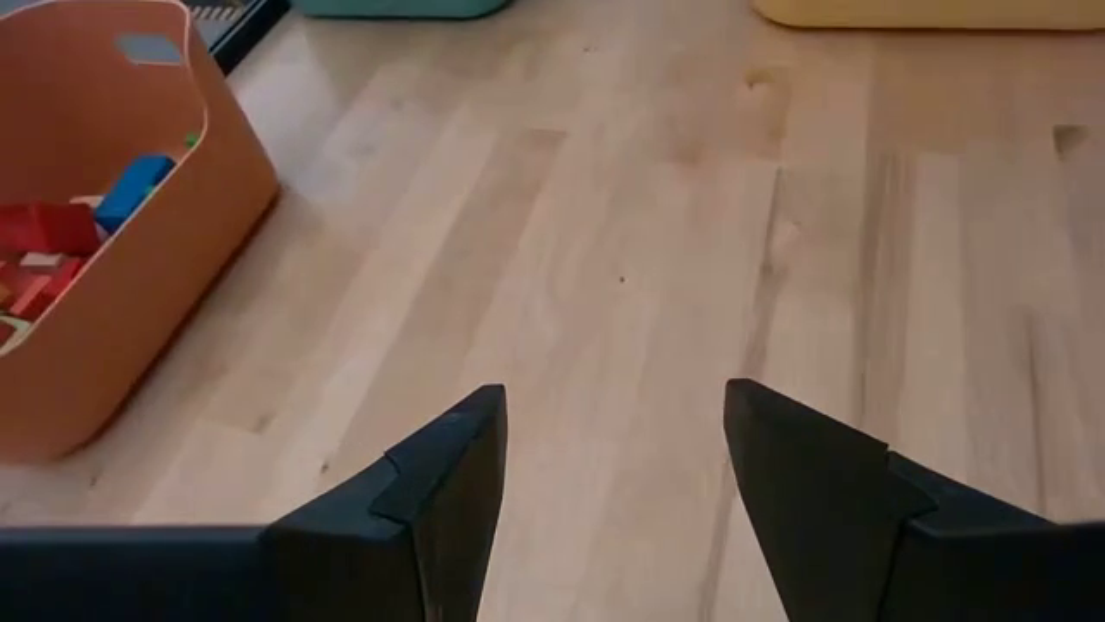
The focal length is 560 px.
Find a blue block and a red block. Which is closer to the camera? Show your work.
Blue block: at (151, 166), depth ~ 39.7 cm
Red block: at (44, 227), depth ~ 35.2 cm
Depths: 35.2 < 39.7
Answer: red block
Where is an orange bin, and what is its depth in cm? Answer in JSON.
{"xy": [101, 109], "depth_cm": 40.8}
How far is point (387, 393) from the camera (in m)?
0.297
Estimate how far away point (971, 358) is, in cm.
25.0
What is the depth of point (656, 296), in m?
0.298
